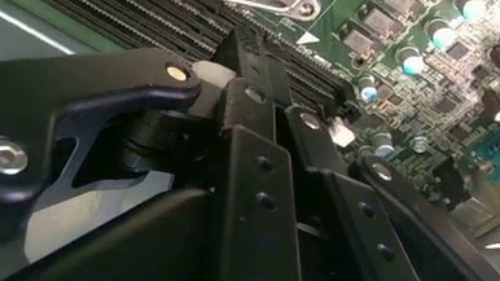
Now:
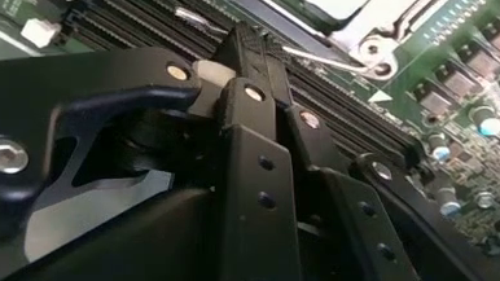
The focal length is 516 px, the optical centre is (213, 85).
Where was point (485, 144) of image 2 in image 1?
[414, 86]
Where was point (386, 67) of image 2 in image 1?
[310, 8]
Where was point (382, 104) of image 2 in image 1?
[310, 46]
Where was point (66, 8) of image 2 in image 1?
out of view
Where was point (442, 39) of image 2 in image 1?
out of view
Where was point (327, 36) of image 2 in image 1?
out of view
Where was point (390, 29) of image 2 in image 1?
out of view
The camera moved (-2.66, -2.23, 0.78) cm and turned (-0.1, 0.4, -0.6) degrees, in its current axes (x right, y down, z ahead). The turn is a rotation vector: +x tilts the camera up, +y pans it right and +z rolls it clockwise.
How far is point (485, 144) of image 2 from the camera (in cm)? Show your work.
Match in image 1: (414, 86)
Lens distortion: small
Corrected for the turn = (414, 86) rotated by (0.1, -0.4, 0.6) degrees = (410, 87)
Disparity in x = 410 - 485 = -75 px
Pixels from centre = 410 - 213 = 197 px
Depth = (focal length * move right - pixels from centre * move ahead) / disparity = (516 * (-2.66) - 197 * 0.78) / (-75) = (-1372.56 - 153.66) / (-75) = -1526.22 / (-75) = 20.3 cm
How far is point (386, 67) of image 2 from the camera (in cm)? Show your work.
Match in image 1: (310, 8)
Lens distortion: small
Corrected for the turn = (310, 8) rotated by (0.1, -0.4, 0.6) degrees = (307, 8)
Disparity in x = 307 - 386 = -79 px
Pixels from centre = 307 - 213 = 94 px
Depth = (focal length * move right - pixels from centre * move ahead) / disparity = (516 * (-2.66) - 94 * 0.78) / (-79) = (-1372.56 - 73.32) / (-79) = -1445.88 / (-79) = 18.3 cm
